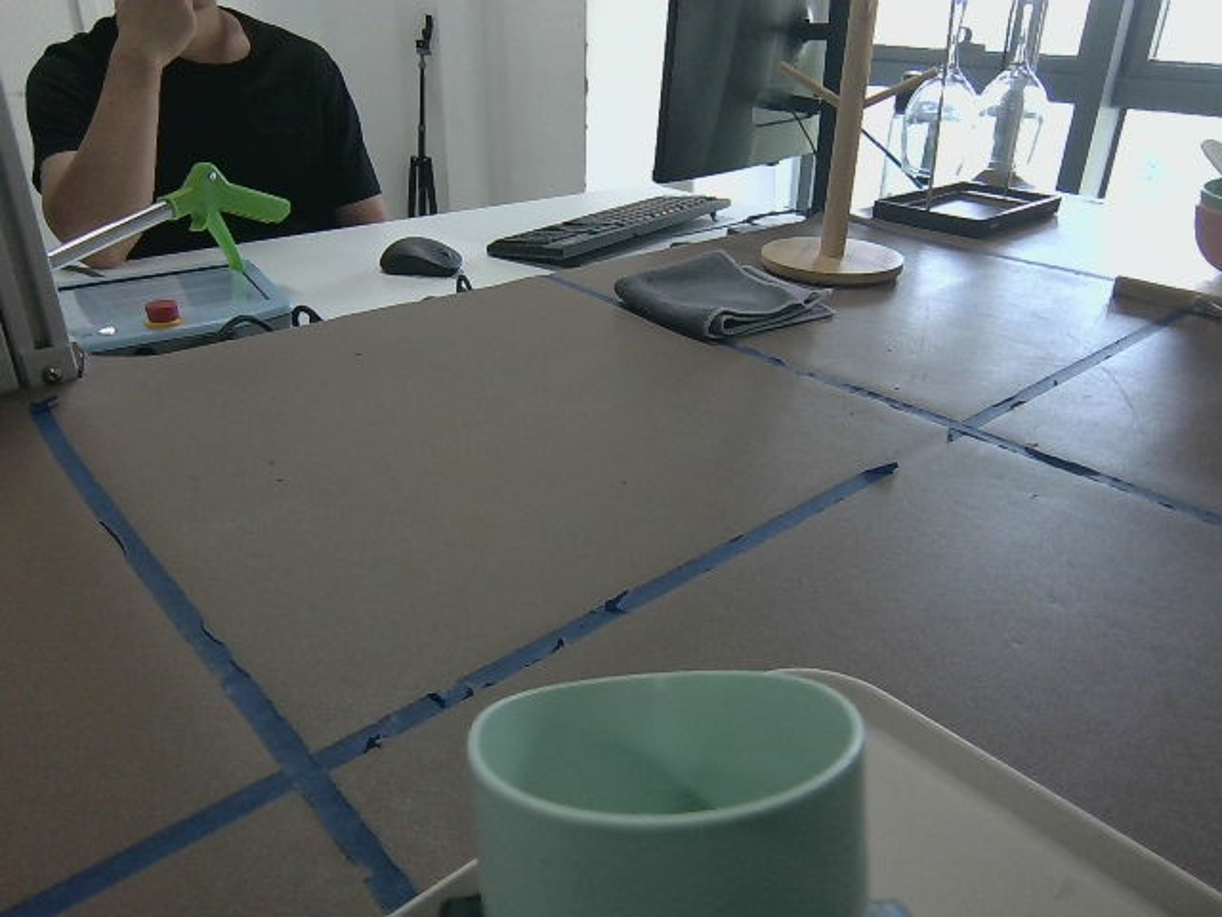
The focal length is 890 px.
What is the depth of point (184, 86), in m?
1.26
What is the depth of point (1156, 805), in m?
0.27
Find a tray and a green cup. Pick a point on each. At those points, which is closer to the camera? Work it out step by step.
Tray: at (965, 209), depth ≈ 100.9 cm
Green cup: at (676, 793), depth ≈ 17.0 cm
Comparison: 17.0 < 100.9
Answer: green cup
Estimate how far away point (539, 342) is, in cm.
62.7
